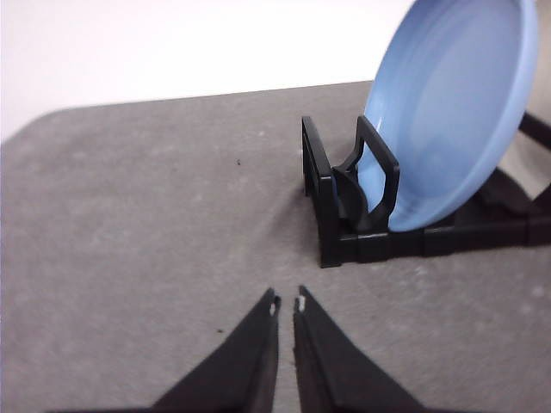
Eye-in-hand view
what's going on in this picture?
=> a light blue plate is standing in a black rack on a grey tabletop, with dark gripper fingers poking in at the bottom.
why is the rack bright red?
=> it isn't, it's black
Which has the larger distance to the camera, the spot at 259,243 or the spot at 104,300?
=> the spot at 259,243
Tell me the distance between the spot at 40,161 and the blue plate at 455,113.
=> 49.0 centimeters
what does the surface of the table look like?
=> it's a plain greyish brown with a few small dark specks.
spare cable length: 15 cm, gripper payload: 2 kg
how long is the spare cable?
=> 15 cm
